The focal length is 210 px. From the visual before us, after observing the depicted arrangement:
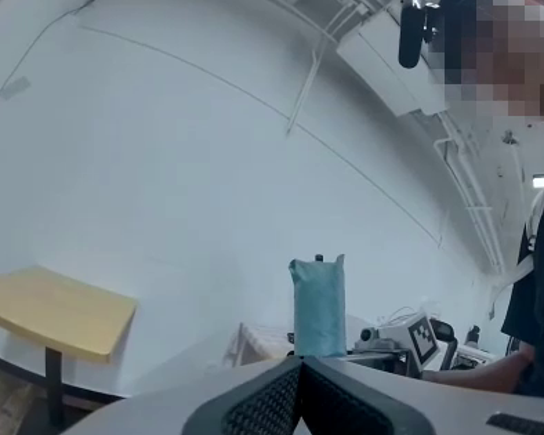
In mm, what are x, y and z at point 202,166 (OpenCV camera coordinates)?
(-395, -293, 1178)

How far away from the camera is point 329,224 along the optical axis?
1.504 m

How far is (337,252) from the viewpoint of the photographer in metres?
1.521

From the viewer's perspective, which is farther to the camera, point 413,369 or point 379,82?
point 379,82

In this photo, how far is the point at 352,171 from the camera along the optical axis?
5.346 ft

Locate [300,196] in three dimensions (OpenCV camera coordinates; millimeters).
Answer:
(190, -144, 1418)

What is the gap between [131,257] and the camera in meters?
1.000

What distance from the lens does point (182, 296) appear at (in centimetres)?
107.9

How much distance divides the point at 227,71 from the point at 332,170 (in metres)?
0.998

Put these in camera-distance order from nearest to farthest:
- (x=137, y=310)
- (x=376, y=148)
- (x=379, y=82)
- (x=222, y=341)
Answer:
(x=137, y=310), (x=222, y=341), (x=379, y=82), (x=376, y=148)

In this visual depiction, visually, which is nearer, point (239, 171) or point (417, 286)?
point (239, 171)

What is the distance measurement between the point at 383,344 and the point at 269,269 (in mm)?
1099

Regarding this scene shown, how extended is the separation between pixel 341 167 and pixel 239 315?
1.309 meters

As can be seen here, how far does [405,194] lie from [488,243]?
2.536 metres

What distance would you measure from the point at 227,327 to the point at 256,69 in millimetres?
1702

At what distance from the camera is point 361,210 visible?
1644 millimetres

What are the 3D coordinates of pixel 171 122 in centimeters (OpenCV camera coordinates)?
(-56.7, -54.6, 112.2)

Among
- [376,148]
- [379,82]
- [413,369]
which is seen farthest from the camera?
[376,148]

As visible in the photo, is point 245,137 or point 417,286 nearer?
point 245,137

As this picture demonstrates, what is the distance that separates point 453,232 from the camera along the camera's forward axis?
8.181ft

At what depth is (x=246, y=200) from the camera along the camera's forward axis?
4.157 feet

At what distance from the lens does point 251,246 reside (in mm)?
1259

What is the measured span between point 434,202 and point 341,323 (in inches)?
112.14
